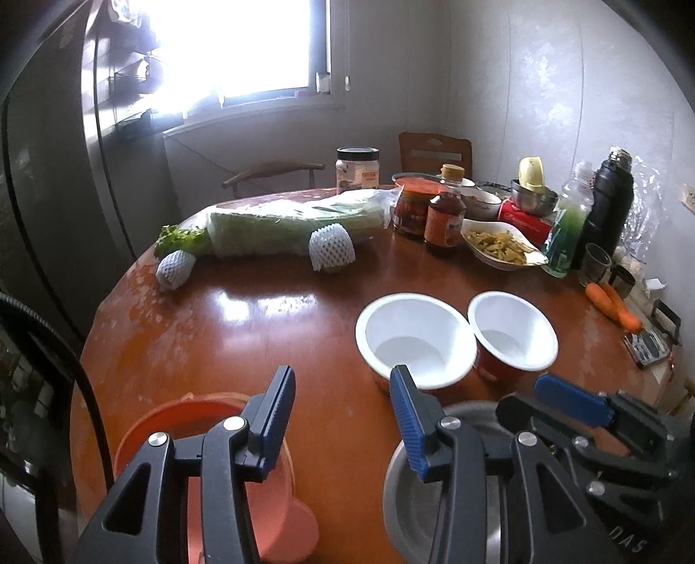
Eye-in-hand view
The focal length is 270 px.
1. Could you estimate how far the steel bowl near (413, 503) is from the camera? In cm, please.
Approximately 15.1 centimetres
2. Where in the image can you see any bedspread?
Bedspread not visible
